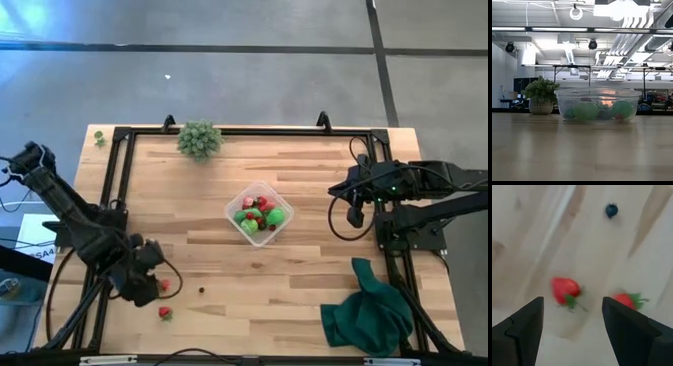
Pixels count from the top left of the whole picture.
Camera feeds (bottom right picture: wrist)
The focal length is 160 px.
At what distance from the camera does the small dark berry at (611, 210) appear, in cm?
I'd estimate 21.5 cm.

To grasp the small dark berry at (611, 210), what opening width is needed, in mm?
My estimate is 17 mm.

